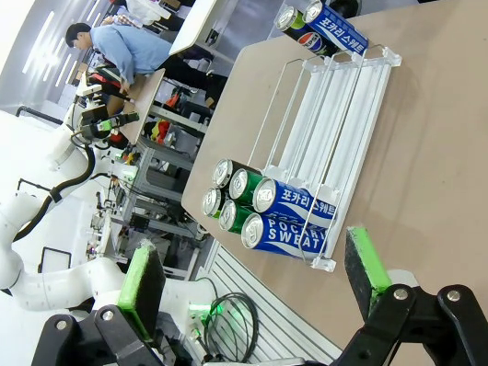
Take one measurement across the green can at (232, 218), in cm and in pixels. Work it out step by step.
Actual span ≈ 4.7 cm
Edges: (226, 230), (240, 205)
Span in the image = √((240 − 226)² + (230 − 205)²) = 29 px
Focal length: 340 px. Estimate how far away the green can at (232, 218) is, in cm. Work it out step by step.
Distance = focal length × actual span ÷ span in the image = 340 × 4.7 ÷ 29 = 55.1 cm
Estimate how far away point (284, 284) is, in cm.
58.3
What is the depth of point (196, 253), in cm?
284.2
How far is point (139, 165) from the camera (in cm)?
231.5
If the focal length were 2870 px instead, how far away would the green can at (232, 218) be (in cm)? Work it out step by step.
Distance = focal length × actual span ÷ span in the image = 2870 × 4.7 ÷ 29 = 465.1 cm
